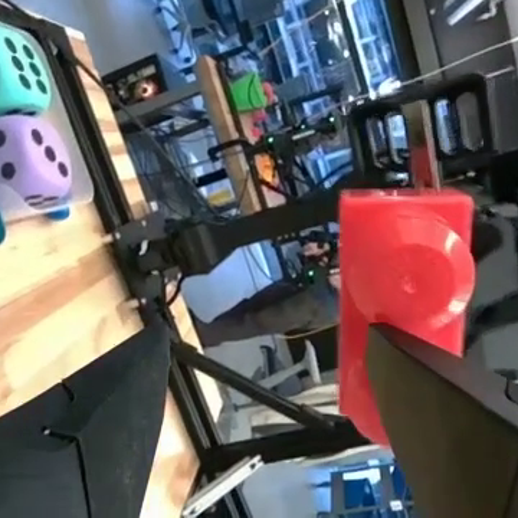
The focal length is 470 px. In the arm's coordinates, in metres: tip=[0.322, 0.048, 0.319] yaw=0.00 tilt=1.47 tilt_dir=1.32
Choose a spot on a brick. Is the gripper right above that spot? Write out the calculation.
Brick: pixel (402, 288)
Spot straight below the gripper: (276, 344)
Offset right in the picture ≈ -0.004 m
Offset up in the picture ≈ 0.002 m
Picture right, in the arm's axes = (cos(yaw), sin(yaw)) = (cos(0.00), sin(0.00)) = (1.000, 0.000)
Picture up, in the arm's axes = (-sin(yaw), cos(yaw)) = (0.000, 1.000)
Move = offset right * picture right + offset up * picture up = -0.004 * (1.000, 0.000) + 0.002 * (0.000, 1.000) = (-0.004, 0.002) m
Target = tip + move = (0.322, 0.048) + (-0.004, 0.002) = (0.318, 0.050) m
Length of the move = sqrt((-0.004)^2 + 0.002^2) = 0.004 m
Lined up (within 0.02 m)? 0.004 < 0.02, so yes
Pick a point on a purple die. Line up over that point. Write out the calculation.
Purple die: pixel (23, 156)
Spot straight below the gripper: (276, 344)
Offset right in the picture ≈ 0.005 m, ignoring height (the point only appears left of the landing spot because of the viewpoint)
Offset up in the picture ≈ 0.347 m
Picture right, in the arm's axes = (cos(yaw), sin(yaw)) = (cos(0.00), sin(0.00)) = (1.000, 0.000)
Picture up, in the arm's axes = (-sin(yaw), cos(yaw)) = (0.000, 1.000)
Move = offset right * picture right + offset up * picture up = 0.005 * (1.000, 0.000) + 0.347 * (0.000, 1.000) = (0.005, 0.347) m
Target = tip + move = (0.322, 0.048) + (0.005, 0.347) = (0.327, 0.395) m
Length of the move = sqrt(0.005^2 + 0.347^2) = 0.347 m
Lined up before moving (within 0.02 m)? 0.347 >= 0.02, so no
